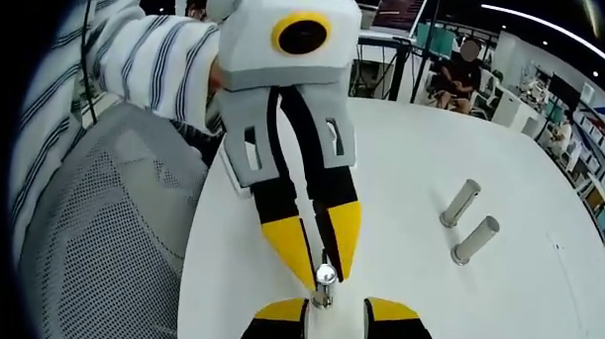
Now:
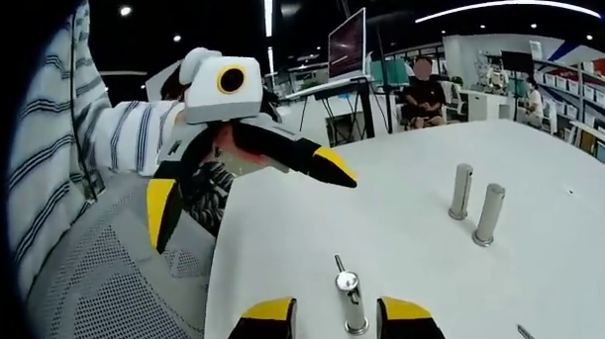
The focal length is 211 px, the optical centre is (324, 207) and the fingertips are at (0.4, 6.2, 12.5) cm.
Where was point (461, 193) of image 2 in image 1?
[460, 204]
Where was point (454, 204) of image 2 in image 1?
[449, 210]
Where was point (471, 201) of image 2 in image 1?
[465, 216]
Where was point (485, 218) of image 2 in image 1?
[471, 241]
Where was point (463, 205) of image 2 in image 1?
[457, 215]
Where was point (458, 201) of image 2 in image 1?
[454, 210]
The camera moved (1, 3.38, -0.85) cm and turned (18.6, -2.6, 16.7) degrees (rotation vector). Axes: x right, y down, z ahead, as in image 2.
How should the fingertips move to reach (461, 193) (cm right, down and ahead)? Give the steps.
Match in image 1: (460, 204)
Lens distortion: too large to triangulate
Estimated depth ≈ 20.1 cm
Right of the camera ≈ 15.5 cm
Down from the camera ≈ -1.7 cm
From the fingertips = (right, down, depth) - fingertips = (15.5, -1.7, 20.1) - (0.4, 6.2, 12.5) = (15.1, -7.9, 7.6) cm
If I closed now, would that point be between the fingertips? no
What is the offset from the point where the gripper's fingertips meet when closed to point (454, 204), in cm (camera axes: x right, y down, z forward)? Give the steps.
Match in image 1: (449, 210)
Lens distortion: too large to triangulate
Estimated depth ≈ 21.4 cm
Right of the camera ≈ 15.3 cm
Down from the camera ≈ -0.5 cm
From the fingertips = (right, down, depth) - fingertips = (15.3, -0.5, 21.4) - (0.4, 6.2, 12.5) = (14.9, -6.7, 8.9) cm
If I closed now, would that point be between the fingertips? no
